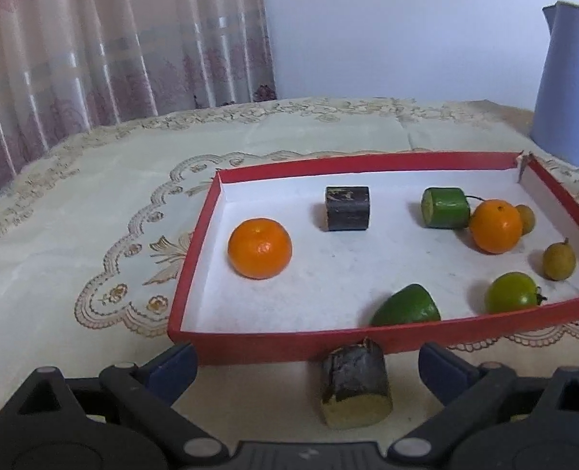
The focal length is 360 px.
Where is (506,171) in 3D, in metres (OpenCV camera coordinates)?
(0.220, -0.068, 0.315)

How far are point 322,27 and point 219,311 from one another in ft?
3.720

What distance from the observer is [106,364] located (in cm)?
20.3

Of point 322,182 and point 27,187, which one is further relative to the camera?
point 27,187

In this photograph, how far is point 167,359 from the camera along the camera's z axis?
0.111 metres

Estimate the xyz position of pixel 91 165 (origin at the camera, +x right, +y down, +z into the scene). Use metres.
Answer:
(-0.303, -0.110, 0.483)

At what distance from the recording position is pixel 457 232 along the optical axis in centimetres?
26.9

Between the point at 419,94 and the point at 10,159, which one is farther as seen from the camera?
the point at 419,94

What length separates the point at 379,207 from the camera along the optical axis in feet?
0.995

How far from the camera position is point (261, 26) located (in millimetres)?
1147

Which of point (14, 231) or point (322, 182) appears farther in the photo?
point (14, 231)

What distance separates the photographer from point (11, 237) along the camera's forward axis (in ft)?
1.156

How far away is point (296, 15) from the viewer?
107.7 centimetres

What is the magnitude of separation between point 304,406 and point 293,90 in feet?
4.121

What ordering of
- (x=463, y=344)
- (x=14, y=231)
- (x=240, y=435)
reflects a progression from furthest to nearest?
(x=14, y=231) → (x=463, y=344) → (x=240, y=435)

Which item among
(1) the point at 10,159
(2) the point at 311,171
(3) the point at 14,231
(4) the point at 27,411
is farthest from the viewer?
(1) the point at 10,159

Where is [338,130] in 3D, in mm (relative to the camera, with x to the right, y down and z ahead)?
(65, -141, 466)

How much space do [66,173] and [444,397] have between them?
56.9cm

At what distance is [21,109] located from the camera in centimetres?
65.1

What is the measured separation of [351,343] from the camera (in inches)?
7.04

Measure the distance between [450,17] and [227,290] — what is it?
1.085m

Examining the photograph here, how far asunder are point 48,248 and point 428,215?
0.372 metres

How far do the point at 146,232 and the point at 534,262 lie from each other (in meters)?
0.338
